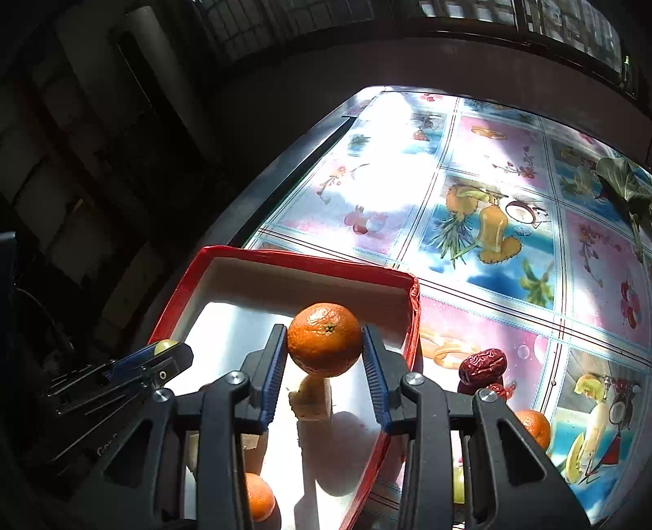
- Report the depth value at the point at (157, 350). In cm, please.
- 14.8 cm
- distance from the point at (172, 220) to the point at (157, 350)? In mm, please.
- 1570 mm
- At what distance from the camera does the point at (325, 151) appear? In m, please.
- 0.334 m
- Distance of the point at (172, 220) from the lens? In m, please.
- 1.407 m
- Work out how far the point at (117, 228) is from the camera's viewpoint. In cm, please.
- 122.7 cm
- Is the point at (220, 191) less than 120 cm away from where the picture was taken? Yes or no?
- No
